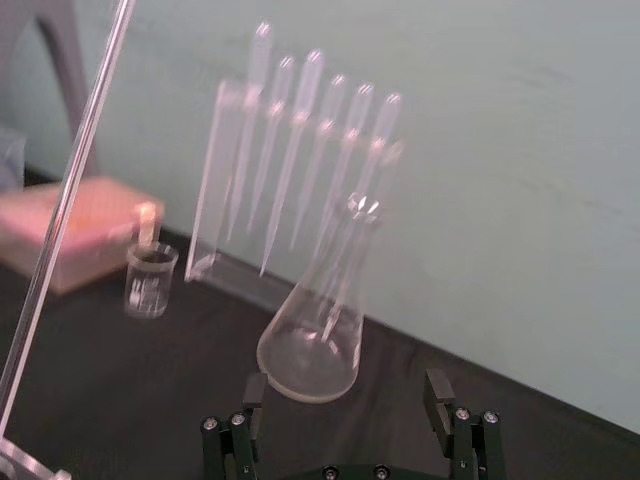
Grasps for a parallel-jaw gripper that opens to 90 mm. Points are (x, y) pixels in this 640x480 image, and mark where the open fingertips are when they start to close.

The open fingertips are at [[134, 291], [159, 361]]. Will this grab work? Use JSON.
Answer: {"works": false, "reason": "finger_hits_object"}

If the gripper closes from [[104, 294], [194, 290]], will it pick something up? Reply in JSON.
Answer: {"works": true}

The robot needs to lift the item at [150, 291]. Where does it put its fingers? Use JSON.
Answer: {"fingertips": [[111, 280], [185, 285]]}

